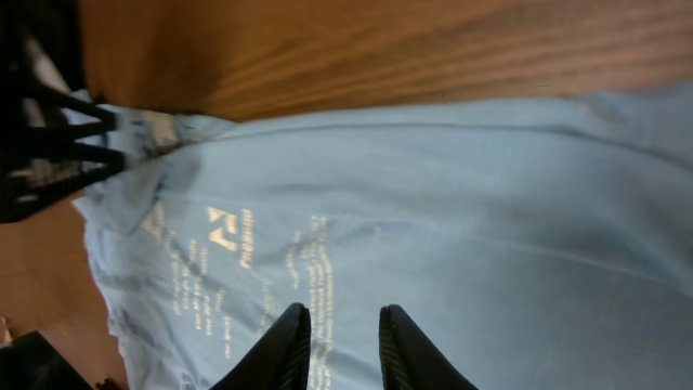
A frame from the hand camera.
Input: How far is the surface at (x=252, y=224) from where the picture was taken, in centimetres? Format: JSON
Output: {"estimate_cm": 31.2}
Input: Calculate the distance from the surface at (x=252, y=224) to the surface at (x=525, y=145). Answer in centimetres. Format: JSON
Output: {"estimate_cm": 22.5}
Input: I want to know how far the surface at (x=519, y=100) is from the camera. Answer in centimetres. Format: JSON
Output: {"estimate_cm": 18.0}
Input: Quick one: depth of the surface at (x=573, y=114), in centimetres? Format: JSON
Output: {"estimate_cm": 16.8}
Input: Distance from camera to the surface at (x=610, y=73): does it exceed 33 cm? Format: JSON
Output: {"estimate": false}
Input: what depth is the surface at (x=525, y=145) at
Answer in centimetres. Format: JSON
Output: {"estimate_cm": 18.1}
